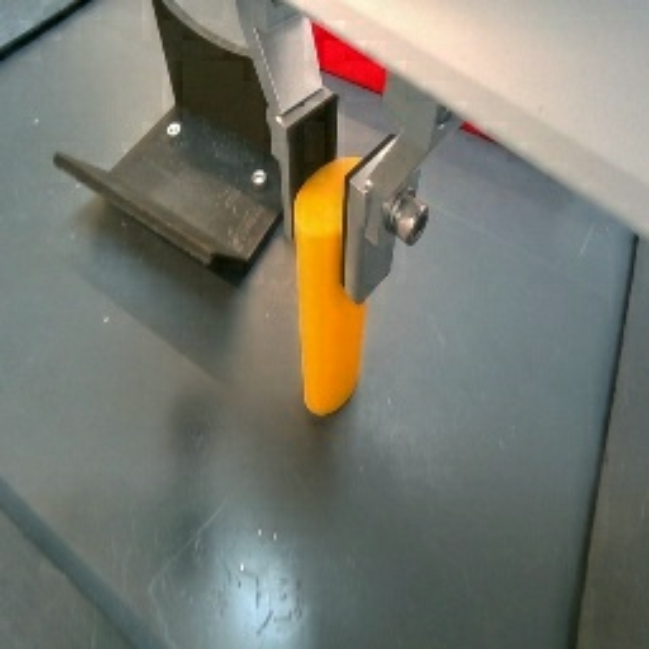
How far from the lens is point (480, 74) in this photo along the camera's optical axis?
0.07m

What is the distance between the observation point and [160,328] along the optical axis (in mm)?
230

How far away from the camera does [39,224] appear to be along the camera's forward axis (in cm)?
26.3

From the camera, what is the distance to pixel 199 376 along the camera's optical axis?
218 mm

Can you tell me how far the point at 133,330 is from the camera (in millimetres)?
229

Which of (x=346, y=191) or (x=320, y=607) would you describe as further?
(x=320, y=607)

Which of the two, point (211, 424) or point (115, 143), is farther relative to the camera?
point (115, 143)

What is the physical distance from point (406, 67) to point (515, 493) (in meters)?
0.17

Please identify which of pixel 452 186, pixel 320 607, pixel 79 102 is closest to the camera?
pixel 320 607

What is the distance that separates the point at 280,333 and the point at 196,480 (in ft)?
0.25

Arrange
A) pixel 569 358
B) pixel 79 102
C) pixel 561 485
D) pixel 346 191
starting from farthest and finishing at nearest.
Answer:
pixel 79 102, pixel 569 358, pixel 561 485, pixel 346 191

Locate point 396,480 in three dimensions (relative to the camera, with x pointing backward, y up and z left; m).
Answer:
(-0.195, -0.058, -0.039)

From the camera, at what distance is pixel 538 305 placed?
240 mm

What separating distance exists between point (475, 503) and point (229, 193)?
0.669ft

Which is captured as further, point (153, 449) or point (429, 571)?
point (153, 449)

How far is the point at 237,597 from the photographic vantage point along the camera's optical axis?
0.567 feet

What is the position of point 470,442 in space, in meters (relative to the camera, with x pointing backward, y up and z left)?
(-0.204, -0.046, -0.079)

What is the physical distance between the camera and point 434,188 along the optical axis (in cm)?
28.2

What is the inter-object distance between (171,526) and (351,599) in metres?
0.09

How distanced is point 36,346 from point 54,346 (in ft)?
0.03

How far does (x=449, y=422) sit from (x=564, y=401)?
0.07m

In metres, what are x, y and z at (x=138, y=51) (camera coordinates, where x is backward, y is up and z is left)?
(-0.352, 0.184, 0.161)

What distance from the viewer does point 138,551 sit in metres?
0.18
